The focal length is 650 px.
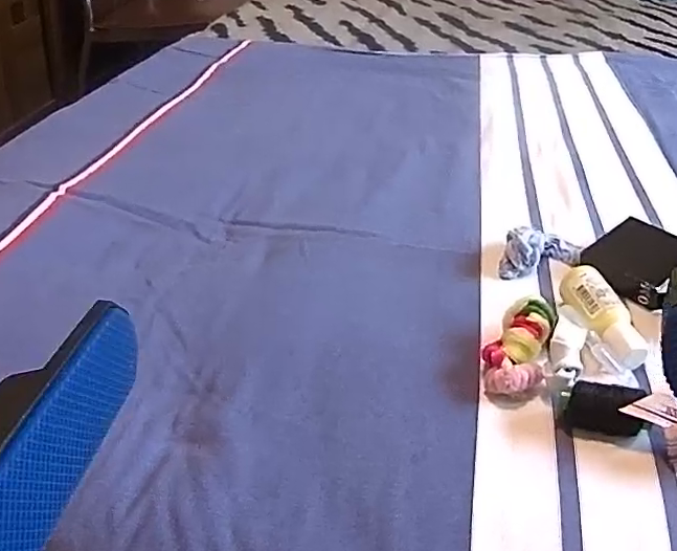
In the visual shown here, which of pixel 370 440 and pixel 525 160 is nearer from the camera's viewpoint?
pixel 370 440

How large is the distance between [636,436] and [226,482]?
0.721 feet

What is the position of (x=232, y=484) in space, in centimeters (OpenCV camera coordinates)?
(-5.6, 11.2, 32.8)

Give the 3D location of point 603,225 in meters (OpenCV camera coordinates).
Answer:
(0.222, -0.036, 0.513)

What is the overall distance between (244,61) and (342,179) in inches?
16.43

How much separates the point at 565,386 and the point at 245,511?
18.6 centimetres

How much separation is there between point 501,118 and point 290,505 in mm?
542

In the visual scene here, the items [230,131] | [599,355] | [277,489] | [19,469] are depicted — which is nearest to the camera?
[19,469]

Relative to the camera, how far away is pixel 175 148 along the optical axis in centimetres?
66.1

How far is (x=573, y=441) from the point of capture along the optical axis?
1.083ft

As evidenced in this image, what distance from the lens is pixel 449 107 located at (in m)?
0.757

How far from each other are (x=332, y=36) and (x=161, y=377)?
0.840 meters

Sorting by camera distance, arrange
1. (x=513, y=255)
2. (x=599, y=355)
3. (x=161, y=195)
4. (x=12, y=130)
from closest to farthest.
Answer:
(x=599, y=355)
(x=513, y=255)
(x=161, y=195)
(x=12, y=130)

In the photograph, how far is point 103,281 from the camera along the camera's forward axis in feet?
1.533

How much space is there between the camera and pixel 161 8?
1564mm

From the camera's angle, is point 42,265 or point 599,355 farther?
point 42,265

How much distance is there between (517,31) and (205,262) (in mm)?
847

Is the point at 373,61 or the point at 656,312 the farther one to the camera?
the point at 373,61

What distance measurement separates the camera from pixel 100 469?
1.094 ft

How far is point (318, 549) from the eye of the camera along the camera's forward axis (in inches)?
11.68

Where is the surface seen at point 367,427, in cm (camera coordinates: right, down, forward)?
(1.5, 8.6, 35.6)

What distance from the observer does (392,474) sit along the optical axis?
32.8cm

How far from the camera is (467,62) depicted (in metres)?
0.907
